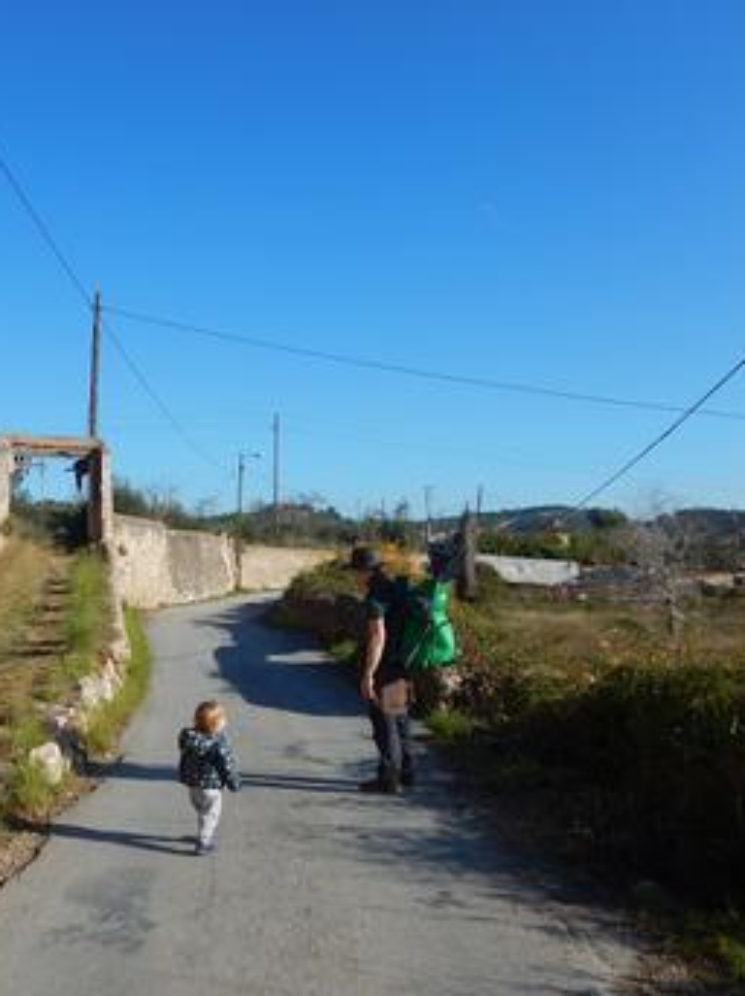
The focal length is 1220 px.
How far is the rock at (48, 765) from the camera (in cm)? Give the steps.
Edges: (33, 747), (62, 781)
True size ≈ 31.3 cm
Size in pixels = √((62 − 33)² + (781 − 747)²) = 45 px
Distance from the camera = focal length × true size / size in pixels = 1220 × 31.3 / 45 = 848.6 cm
